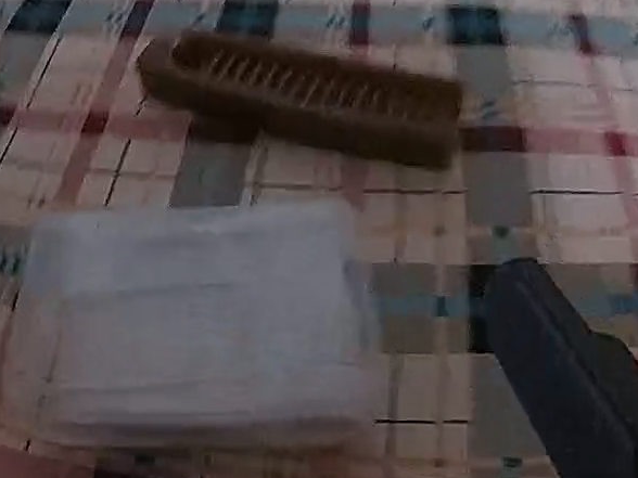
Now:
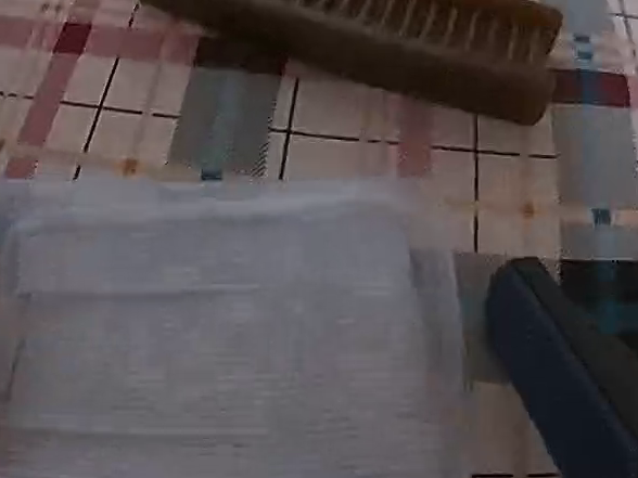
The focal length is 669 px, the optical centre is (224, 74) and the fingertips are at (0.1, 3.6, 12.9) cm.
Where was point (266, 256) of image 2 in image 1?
[238, 259]
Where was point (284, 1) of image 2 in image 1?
[252, 90]
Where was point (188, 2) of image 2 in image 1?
[181, 94]
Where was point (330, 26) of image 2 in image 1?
[287, 106]
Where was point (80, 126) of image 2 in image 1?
[103, 186]
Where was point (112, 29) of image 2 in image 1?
[124, 117]
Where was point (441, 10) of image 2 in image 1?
[370, 90]
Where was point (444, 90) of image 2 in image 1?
[374, 148]
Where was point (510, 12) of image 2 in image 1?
[425, 88]
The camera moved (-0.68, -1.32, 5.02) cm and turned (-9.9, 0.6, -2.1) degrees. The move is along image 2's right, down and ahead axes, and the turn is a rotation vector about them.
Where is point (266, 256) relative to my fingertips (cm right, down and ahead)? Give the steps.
Match in image 1: (238, 259)
Lens distortion: small
Corrected for the turn = (238, 259) rotated by (9.9, -0.6, 2.1) degrees = (226, 139)
Parallax in y = 139 − 256 = -117 px
Pixels from centre = 139 − 74 = 65 px
Depth = (focal length × move down − pixels from centre × move ahead) / parallax = (669 × (-1.32) − 65 × 5.02) / (-117) = (-883.08 − 326.3) / (-117) = -1209.38 / (-117) = 10.3 cm
Right of the camera = (x − centre x) × depth / focal length = (266 − 224) × 10.3 / 669 = 0.6 cm
Down from the camera = (y − centre y) × depth / focal length = (256 − 74) × 10.3 / 669 = 2.8 cm
Offset = (right, down, depth) − fingertips = (0.6, 2.8, 10.3) − (0.1, 3.6, 12.9) = (0.5, -0.8, -2.6) cm
Between the fingers? maybe
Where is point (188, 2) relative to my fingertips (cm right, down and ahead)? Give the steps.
Match in image 1: (181, 94)
Lens distortion: small
Corrected for the turn = (181, 94) rotated by (9.9, -0.6, 2.1) degrees = (175, -24)
Parallax in y = -24 − 2 = -26 px
Pixels from centre = -24 − 74 = -98 px
Depth = (focal length × move down − pixels from centre × move ahead) / parallax = (669 × (-1.32) − (-98) × 5.02) / (-26) = (-883.08 − (-491.96)) / (-26) = -391.12 / (-26) = 15.0 cm
Right of the camera = (x − centre x) × depth / focal length = (188 − 224) × 15.0 / 669 = -0.8 cm
Down from the camera = (y − centre y) × depth / focal length = (2 − 74) × 15.0 / 669 = -1.6 cm
Offset = (right, down, depth) − fingertips = (-0.8, -1.6, 15.0) − (0.1, 3.6, 12.9) = (-0.9, -5.2, 2.1) cm
Between the fingers? no
